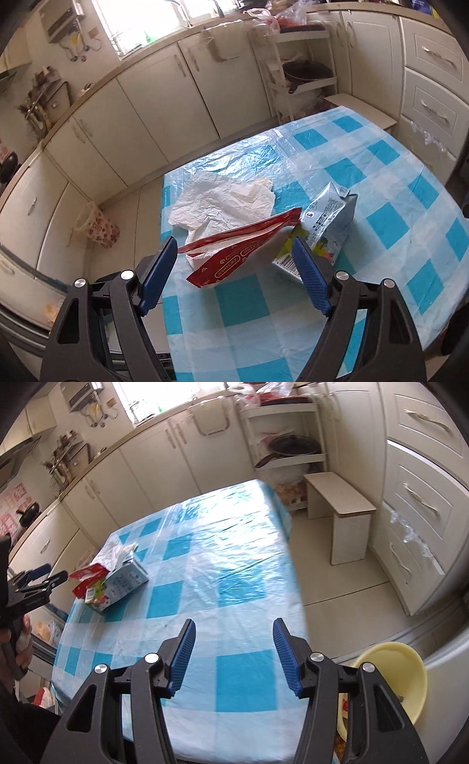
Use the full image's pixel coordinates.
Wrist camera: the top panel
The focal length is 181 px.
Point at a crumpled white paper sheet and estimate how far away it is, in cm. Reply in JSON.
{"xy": [223, 203], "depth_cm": 27.9}
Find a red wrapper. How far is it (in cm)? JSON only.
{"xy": [235, 255], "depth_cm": 19.8}
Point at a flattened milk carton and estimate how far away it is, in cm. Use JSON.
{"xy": [325, 229], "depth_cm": 16.7}
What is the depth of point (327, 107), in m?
0.800
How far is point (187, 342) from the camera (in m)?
0.158
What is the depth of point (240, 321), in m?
0.167
